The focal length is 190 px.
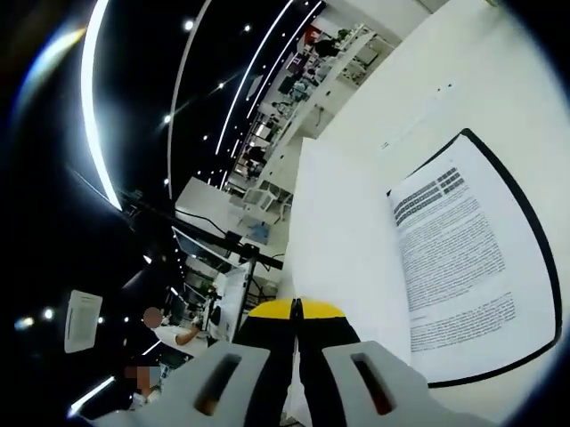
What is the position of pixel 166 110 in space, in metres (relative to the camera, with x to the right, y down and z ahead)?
(-2.110, -1.794, 2.246)

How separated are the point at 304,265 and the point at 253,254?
224 mm

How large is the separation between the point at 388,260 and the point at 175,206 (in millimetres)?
4899

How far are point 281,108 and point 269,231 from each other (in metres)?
4.04

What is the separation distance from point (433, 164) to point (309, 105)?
2.52 meters

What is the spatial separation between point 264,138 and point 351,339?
610.0 centimetres

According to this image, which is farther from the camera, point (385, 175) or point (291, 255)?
point (291, 255)

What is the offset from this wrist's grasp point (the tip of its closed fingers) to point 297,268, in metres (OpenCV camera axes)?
(0.009, 0.089, 0.417)

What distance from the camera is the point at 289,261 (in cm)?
61.3

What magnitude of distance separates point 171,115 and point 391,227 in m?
3.19

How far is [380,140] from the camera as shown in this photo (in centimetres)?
40.8

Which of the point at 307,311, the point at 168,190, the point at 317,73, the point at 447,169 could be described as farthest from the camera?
the point at 168,190

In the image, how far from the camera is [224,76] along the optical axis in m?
3.24

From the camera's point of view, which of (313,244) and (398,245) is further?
(313,244)

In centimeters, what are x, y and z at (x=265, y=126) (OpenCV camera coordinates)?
(-85.9, -290.3, 547.7)

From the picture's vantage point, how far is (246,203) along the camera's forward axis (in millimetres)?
3461

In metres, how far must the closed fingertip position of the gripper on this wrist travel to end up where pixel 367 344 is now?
0.07

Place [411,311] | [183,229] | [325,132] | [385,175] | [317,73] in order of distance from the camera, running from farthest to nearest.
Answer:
[317,73] > [325,132] > [183,229] > [385,175] > [411,311]

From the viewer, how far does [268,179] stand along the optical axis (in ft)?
9.49

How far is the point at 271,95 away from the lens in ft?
17.52

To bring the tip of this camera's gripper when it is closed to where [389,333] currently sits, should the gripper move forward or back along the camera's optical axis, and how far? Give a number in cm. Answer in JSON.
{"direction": "forward", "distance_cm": 5.8}

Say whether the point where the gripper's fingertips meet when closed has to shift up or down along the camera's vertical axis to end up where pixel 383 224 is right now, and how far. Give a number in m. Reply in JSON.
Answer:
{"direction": "up", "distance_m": 0.050}

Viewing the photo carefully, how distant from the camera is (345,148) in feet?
1.96

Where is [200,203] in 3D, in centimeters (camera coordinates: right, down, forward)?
(-226.1, -34.9, 423.0)

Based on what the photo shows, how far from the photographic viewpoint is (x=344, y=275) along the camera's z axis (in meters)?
0.34

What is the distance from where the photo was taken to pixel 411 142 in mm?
299

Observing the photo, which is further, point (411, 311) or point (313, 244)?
point (313, 244)
